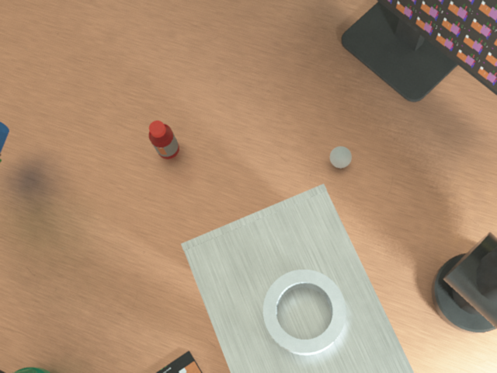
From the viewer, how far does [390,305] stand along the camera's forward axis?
1.134 meters

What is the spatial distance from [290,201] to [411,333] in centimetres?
39.1

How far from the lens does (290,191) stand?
1217 mm

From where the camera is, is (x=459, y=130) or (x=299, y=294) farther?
(x=459, y=130)

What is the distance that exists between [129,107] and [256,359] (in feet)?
2.172

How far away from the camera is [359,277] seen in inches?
34.50

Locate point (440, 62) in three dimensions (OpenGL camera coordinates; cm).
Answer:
(39.6, 25.5, -126.6)

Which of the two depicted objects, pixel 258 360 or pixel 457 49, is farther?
pixel 457 49

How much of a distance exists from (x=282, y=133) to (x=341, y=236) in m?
0.409

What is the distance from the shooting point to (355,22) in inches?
51.59

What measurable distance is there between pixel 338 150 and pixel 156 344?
50.5 centimetres

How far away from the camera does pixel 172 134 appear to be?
3.912 feet

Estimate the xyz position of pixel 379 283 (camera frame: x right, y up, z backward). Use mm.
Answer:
(245, -181, -1148)

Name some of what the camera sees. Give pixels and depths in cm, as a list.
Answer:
- bottle [163,140]: 118.0 cm

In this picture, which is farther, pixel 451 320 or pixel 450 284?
pixel 451 320

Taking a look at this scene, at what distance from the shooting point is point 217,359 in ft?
3.706

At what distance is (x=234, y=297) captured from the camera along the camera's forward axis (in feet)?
2.894

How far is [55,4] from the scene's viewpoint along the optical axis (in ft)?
4.589
